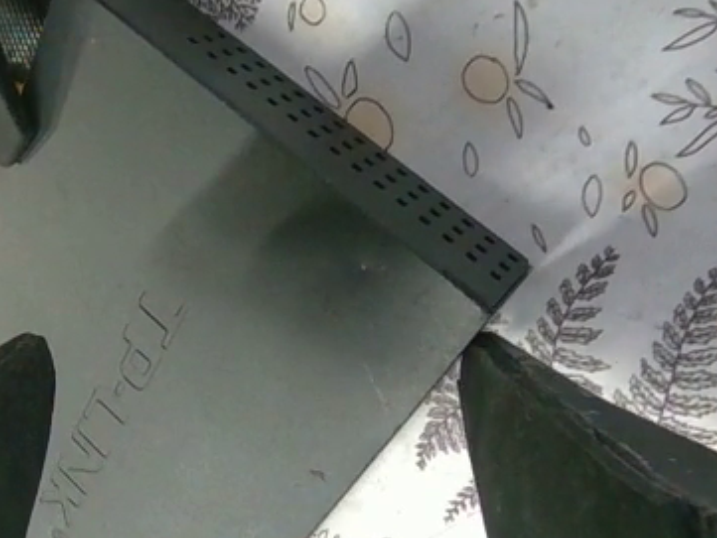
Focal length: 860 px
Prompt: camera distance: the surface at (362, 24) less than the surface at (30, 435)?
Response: Nope

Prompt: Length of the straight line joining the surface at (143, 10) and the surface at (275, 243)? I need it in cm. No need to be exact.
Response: 5cm

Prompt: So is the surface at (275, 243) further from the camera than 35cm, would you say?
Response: Nope

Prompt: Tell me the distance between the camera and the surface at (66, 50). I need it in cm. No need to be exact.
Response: 16cm

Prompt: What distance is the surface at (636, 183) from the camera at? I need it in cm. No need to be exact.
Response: 15cm

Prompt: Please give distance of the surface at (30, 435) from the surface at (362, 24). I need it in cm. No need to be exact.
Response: 9cm

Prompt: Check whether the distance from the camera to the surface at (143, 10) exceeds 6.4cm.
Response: Yep

